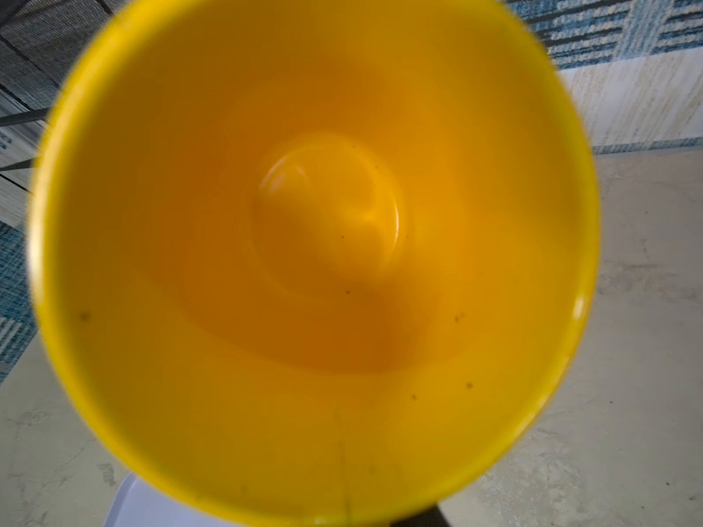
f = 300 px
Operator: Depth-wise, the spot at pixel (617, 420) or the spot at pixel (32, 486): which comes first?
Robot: The spot at pixel (617, 420).
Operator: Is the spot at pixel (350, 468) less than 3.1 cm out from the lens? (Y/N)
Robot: N.
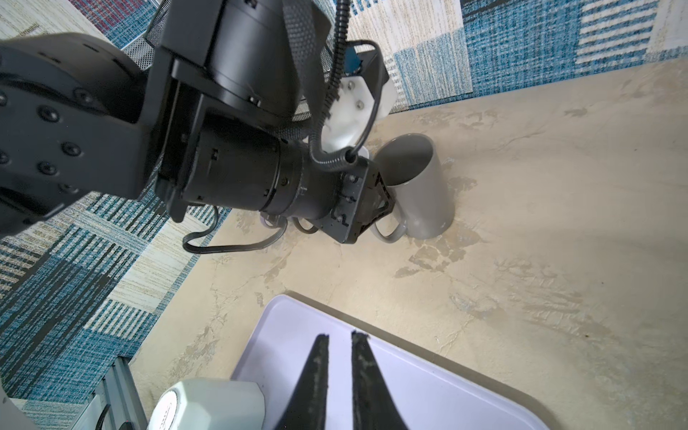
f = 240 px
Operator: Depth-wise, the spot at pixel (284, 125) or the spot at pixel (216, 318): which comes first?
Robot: The spot at pixel (284, 125).
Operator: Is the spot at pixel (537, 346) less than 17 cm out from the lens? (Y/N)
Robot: N.
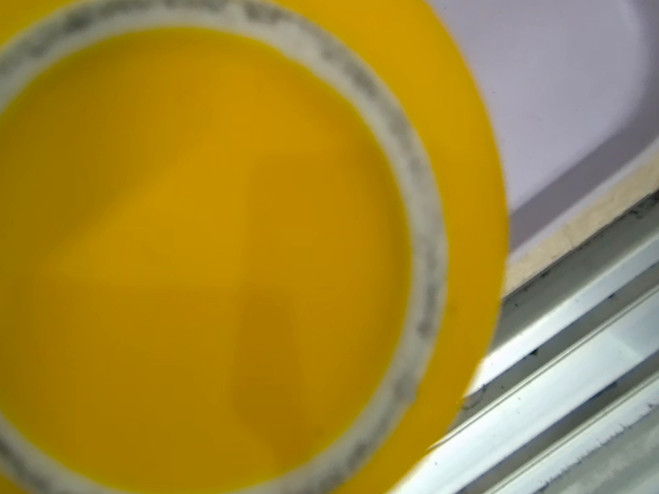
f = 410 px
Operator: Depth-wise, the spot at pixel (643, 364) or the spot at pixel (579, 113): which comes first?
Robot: The spot at pixel (579, 113).
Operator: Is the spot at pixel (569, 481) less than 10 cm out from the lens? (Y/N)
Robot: N.
